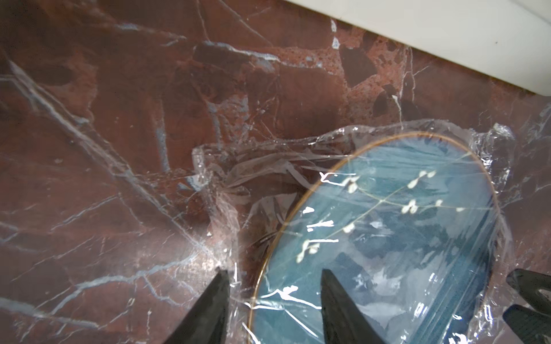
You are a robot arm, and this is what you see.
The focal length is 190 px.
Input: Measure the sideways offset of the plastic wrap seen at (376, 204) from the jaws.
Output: 2.9 in right
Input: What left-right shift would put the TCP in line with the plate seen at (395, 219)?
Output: 3.6 in right
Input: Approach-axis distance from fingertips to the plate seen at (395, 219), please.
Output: roughly 2.1 in
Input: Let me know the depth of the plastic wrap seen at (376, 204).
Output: roughly 5.5 in
